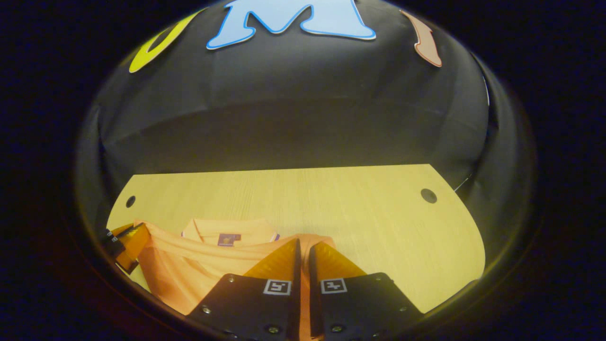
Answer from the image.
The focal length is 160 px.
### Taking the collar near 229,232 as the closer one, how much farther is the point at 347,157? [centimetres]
15.2

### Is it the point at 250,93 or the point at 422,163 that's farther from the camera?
point at 422,163

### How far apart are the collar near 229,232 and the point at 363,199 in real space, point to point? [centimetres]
25.5

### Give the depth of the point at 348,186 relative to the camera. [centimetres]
31.0

